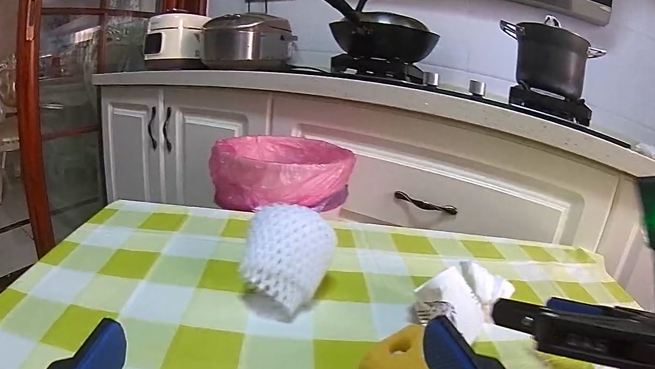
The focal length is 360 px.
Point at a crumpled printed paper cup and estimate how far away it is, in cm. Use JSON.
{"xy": [444, 298], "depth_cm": 26.9}
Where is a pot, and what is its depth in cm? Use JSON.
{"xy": [549, 60], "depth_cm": 57.5}
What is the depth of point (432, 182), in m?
0.64
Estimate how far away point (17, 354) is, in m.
0.22
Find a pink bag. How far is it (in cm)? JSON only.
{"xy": [283, 172], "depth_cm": 52.1}
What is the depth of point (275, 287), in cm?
29.8
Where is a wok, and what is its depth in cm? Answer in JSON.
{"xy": [385, 34], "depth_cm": 75.7}
